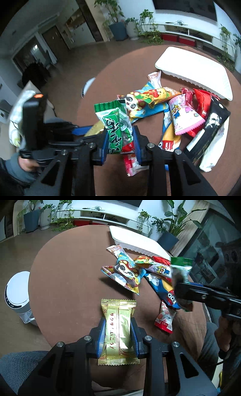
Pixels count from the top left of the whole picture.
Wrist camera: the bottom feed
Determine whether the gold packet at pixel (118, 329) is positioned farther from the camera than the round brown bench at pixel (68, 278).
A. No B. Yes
A
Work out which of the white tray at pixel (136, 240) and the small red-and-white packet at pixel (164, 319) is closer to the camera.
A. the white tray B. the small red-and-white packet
B
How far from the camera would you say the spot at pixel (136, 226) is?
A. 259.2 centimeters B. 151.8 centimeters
B
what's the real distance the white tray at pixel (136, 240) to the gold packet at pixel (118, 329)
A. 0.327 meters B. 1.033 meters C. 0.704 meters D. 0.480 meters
D
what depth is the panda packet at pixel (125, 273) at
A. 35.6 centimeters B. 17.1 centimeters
B
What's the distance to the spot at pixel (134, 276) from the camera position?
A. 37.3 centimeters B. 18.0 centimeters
B
